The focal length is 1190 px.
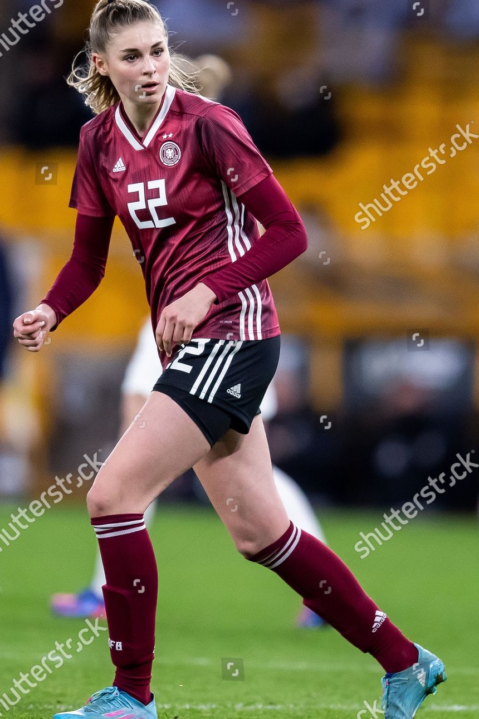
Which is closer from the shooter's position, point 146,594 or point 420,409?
point 146,594

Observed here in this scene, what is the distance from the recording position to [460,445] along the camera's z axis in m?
11.5

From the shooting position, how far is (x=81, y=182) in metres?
3.81

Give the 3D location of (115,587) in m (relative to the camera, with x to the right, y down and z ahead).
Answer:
(-0.36, 0.67, 3.49)

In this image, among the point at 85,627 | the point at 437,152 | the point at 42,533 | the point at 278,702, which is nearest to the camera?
the point at 278,702

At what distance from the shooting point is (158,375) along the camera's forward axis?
234 inches

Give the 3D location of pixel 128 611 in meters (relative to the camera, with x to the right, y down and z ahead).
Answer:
(-0.32, 0.73, 3.47)

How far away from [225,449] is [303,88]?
10.8 meters

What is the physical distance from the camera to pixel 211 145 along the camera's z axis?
351cm

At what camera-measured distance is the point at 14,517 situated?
10.2 m

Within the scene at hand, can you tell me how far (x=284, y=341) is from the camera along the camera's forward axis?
41.4ft

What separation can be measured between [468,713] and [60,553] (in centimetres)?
496

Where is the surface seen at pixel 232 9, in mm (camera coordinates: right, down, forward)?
(-86, -4307, 14557)

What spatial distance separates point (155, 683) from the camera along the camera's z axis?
179 inches

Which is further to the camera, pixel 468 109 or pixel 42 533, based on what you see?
pixel 468 109

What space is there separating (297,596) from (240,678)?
2460 mm

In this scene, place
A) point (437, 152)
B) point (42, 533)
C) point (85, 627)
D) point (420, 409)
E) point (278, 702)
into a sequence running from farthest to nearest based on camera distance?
1. point (437, 152)
2. point (420, 409)
3. point (42, 533)
4. point (85, 627)
5. point (278, 702)

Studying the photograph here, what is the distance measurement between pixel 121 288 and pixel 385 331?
2.93m

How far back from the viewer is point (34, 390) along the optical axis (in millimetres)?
12862

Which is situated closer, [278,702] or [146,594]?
[146,594]

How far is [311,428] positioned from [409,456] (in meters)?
1.00

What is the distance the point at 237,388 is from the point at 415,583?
4447 millimetres

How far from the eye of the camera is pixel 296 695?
4407 mm
